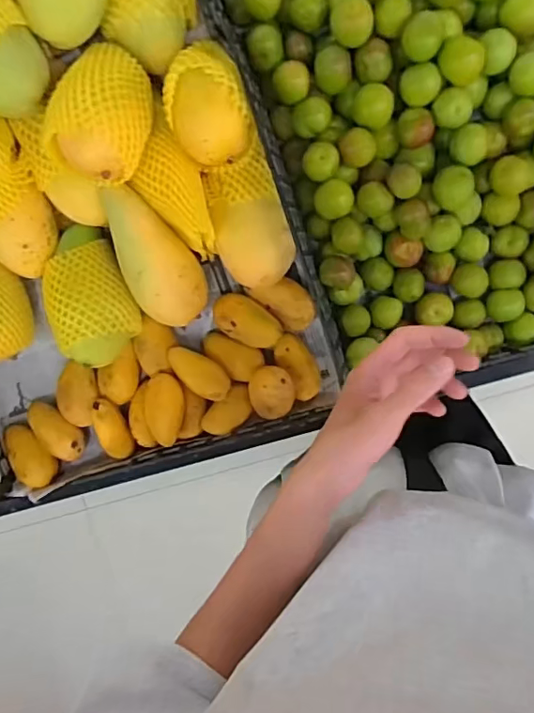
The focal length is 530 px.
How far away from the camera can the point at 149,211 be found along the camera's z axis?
20.84 inches

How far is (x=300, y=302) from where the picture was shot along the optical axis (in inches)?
22.87

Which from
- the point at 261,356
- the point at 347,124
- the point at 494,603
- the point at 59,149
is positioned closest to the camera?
the point at 494,603

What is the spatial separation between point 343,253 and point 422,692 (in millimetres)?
412

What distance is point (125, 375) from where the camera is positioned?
2.026 feet

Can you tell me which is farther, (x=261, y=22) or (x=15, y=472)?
(x=15, y=472)

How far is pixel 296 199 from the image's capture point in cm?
57.7

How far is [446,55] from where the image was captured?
51.1 centimetres

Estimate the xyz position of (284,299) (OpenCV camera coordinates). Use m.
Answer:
(0.020, -0.061, 0.576)

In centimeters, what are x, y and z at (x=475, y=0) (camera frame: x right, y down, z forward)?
(20.0, -33.8, 52.8)

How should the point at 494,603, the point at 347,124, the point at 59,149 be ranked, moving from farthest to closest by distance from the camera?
the point at 347,124
the point at 59,149
the point at 494,603

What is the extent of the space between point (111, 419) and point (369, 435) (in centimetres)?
34.7

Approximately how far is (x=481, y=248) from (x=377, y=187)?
13.7 cm

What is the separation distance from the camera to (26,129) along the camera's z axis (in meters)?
0.545

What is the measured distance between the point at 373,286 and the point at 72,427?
0.390 meters

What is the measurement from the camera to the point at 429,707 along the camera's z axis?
25.8 centimetres

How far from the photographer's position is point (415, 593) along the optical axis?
0.355 m

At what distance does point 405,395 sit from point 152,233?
30.7 cm

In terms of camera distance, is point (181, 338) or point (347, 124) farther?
point (181, 338)

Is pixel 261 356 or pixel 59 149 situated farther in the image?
pixel 261 356

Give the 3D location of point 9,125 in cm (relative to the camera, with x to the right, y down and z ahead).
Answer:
(-25.5, -22.8, 54.4)

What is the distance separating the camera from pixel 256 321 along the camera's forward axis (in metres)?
0.572

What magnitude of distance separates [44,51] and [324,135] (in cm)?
27.3
